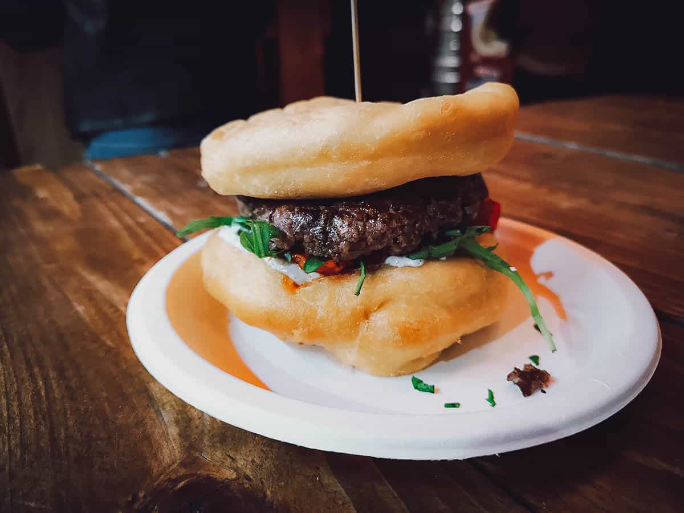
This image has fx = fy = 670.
[INFO] the fried dough bun at (x=358, y=143) z distance from camera: 21.3 cm
[INFO] the bottom fried bun at (x=368, y=317) z distance from camera: 23.5 cm
[INFO] the burger at (x=363, y=223) z distance from camera: 22.7 cm
[INFO] the beef patty at (x=370, y=219) z distance from camera: 22.7 cm
[INFO] the point at (x=487, y=104) z distance from camera: 22.2 cm
